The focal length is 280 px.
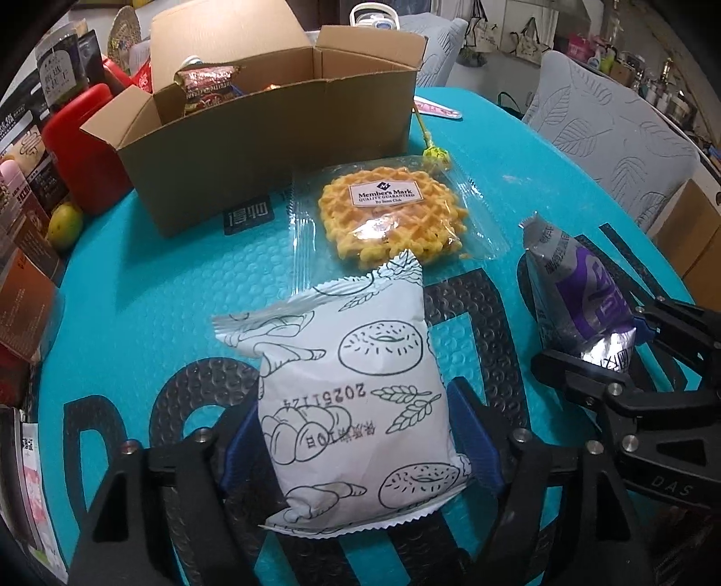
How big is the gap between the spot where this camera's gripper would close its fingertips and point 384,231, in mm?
75

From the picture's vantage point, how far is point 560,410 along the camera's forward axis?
0.361ft

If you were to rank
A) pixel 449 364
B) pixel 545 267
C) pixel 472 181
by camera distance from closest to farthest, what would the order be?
1. pixel 545 267
2. pixel 449 364
3. pixel 472 181

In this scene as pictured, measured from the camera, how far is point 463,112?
0.302m

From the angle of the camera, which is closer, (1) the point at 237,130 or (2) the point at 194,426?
(2) the point at 194,426

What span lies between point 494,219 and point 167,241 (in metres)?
0.251

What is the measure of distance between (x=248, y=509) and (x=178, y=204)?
19.4 centimetres

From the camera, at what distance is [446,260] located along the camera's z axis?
159 mm

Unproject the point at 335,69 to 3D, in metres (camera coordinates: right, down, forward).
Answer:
(-0.030, -0.299, 0.254)

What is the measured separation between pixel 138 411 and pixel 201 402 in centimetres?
4.5

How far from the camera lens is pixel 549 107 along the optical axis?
0.403m

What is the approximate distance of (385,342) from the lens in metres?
0.084

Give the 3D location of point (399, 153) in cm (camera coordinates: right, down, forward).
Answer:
(3.8, -14.4, 23.1)

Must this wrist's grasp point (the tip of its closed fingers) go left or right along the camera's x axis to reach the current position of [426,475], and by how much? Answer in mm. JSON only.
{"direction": "right", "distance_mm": 21}

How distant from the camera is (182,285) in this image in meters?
0.151

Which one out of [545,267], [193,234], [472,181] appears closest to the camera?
[545,267]

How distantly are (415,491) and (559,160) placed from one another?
0.381m

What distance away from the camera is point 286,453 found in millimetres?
72

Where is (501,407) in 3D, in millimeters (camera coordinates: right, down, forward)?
(68, 49, 114)

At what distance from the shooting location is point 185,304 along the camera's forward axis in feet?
0.471

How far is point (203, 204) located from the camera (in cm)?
17.3

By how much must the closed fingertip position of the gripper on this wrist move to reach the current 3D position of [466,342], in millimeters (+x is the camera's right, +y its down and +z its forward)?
(55, -16, 2)

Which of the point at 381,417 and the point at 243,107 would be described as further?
the point at 243,107

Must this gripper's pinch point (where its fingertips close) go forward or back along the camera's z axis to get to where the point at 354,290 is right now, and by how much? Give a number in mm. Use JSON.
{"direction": "back", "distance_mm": 28}

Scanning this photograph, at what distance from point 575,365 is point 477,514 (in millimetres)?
78

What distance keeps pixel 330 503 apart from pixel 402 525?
4.7 centimetres

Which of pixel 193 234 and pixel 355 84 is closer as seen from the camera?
pixel 355 84
